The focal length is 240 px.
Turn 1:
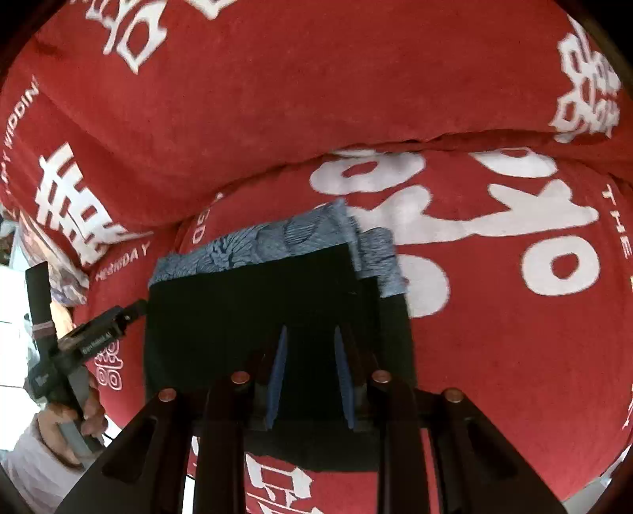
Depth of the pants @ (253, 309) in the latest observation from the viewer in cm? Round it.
19
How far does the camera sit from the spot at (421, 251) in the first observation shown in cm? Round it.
21
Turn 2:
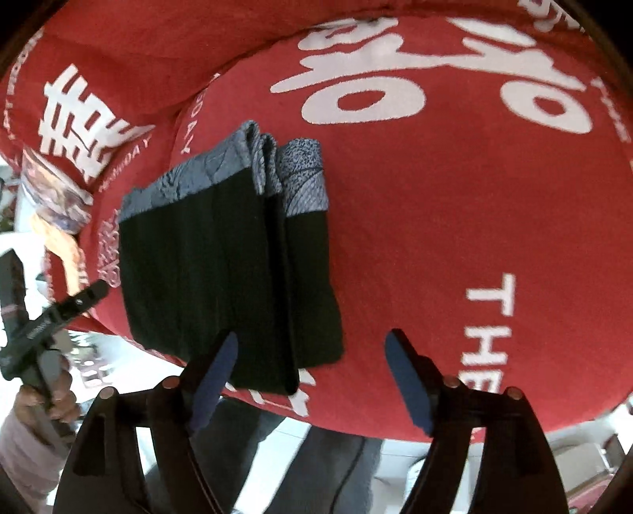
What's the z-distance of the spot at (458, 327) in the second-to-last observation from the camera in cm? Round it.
17
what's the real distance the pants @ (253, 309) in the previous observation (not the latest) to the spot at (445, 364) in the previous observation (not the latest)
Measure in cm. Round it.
17
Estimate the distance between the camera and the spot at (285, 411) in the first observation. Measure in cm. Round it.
15
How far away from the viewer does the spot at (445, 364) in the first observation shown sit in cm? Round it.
17
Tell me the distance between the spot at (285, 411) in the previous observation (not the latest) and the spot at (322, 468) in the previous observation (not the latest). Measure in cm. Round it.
5
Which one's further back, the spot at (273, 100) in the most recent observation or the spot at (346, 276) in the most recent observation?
spot at (273, 100) in the most recent observation
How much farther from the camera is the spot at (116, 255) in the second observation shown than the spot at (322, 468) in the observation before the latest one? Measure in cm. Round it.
28
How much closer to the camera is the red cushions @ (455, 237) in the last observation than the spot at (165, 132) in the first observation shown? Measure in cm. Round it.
5
